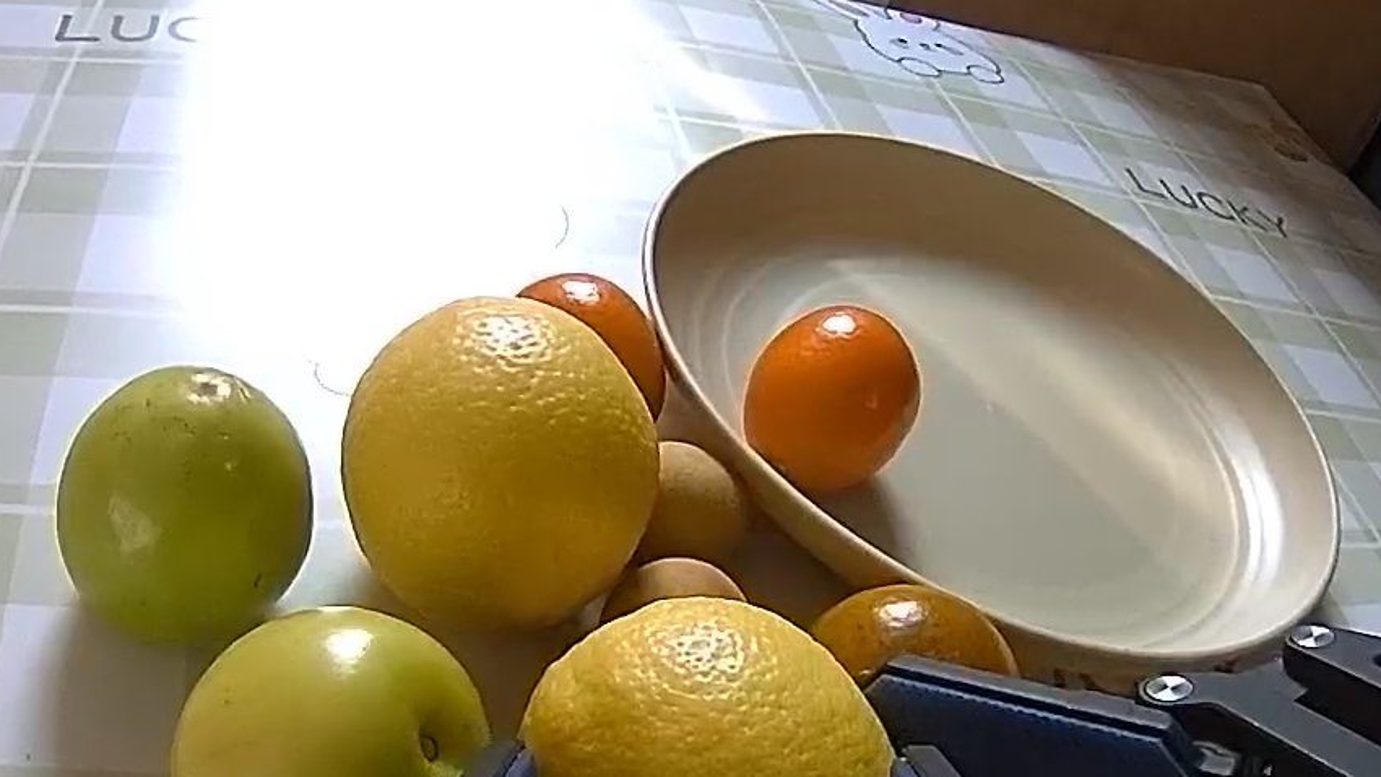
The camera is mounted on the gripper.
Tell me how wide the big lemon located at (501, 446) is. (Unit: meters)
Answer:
0.053 m
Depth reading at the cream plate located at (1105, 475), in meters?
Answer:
0.305 m
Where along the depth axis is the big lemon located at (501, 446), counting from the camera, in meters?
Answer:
0.190 m
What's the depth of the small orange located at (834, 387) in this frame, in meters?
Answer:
0.250 m
